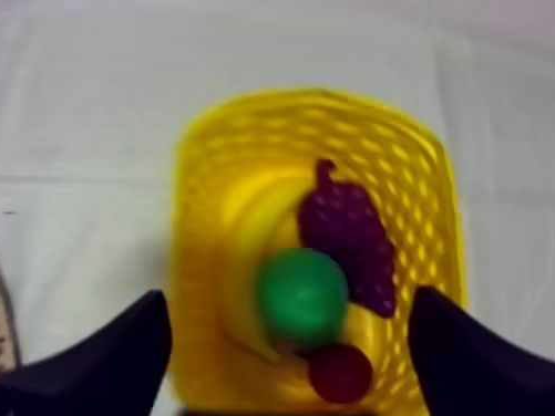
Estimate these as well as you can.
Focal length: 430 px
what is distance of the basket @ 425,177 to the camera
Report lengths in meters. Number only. 0.289
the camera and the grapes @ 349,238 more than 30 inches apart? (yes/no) No.
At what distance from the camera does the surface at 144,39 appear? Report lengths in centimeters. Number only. 38.4
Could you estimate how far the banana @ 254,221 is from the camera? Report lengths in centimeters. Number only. 32.9
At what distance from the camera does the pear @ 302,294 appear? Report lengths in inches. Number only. 10.3
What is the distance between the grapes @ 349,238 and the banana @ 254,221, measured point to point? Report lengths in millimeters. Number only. 74
